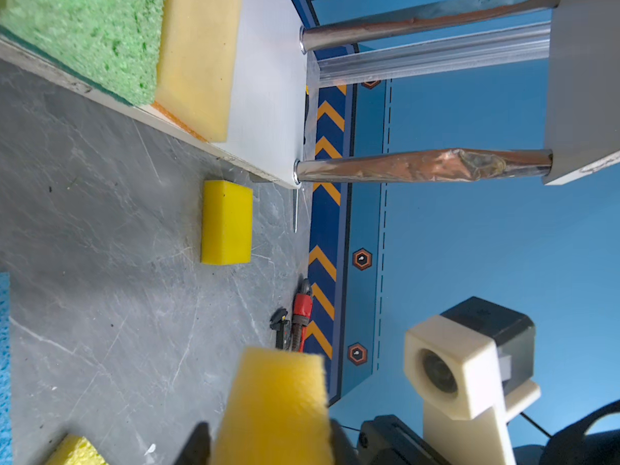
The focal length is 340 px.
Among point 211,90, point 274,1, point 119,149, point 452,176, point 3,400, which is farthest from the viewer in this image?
point 452,176

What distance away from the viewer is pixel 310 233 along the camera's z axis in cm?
75.5

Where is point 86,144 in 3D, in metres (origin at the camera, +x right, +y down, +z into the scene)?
(-0.155, -0.057, 0.219)

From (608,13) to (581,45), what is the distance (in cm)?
4.2

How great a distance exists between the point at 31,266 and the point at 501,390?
25.0 cm

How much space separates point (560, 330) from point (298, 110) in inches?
24.21

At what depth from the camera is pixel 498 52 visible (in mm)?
741

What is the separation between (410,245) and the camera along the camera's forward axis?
77.2cm

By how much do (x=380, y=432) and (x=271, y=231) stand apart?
37.6 cm

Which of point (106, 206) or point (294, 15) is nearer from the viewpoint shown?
point (106, 206)

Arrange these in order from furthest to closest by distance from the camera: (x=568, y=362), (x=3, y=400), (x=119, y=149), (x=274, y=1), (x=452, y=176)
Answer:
1. (x=568, y=362)
2. (x=452, y=176)
3. (x=274, y=1)
4. (x=119, y=149)
5. (x=3, y=400)

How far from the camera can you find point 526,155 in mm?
380

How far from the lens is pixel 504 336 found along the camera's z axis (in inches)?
5.75

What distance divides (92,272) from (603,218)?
0.82 m

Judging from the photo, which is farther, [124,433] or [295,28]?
[295,28]

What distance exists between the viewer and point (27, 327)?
183mm

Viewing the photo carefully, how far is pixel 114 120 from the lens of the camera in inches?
9.56

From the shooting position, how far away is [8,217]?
0.567 feet

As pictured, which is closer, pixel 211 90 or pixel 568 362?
pixel 211 90

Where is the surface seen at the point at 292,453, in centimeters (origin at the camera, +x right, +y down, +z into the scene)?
(-0.4, 4.6, 7.5)

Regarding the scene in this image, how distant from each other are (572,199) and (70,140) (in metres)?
0.81

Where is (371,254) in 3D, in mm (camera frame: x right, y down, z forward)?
(130, 47, 791)

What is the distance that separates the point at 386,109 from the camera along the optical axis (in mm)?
819
